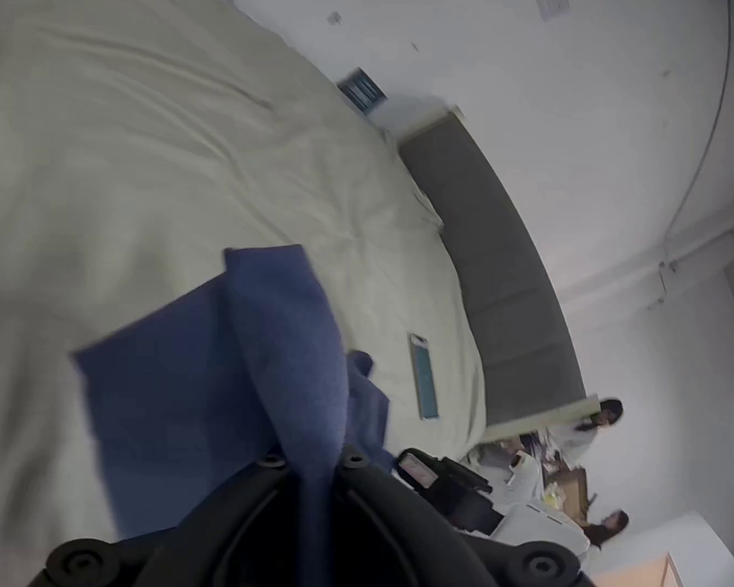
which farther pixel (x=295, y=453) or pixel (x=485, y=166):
pixel (x=485, y=166)
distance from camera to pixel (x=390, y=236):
685 mm
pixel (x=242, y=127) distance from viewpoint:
373 mm
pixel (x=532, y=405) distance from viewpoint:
720 mm
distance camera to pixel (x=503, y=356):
791 mm
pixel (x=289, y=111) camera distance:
505 mm
